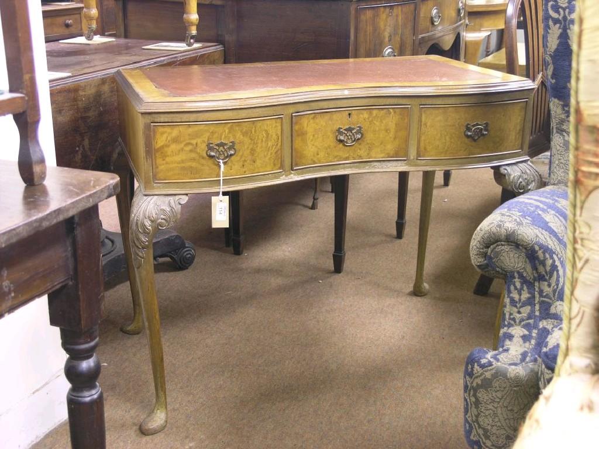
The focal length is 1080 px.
the white string on tag camera range - 8.5 ft
the burr walnut writing table at 302,140 depth value - 8.8 ft
depth order the side table leg at 146,287 vs the spot at pixel 240,325 - farther - the spot at pixel 240,325
the spot at pixel 142,199 ↔ the spot at pixel 240,325 distance - 2.8 ft
the wooden tabletop at 307,79 distance from the burr walnut writing table at 302,140 - 0.7 ft
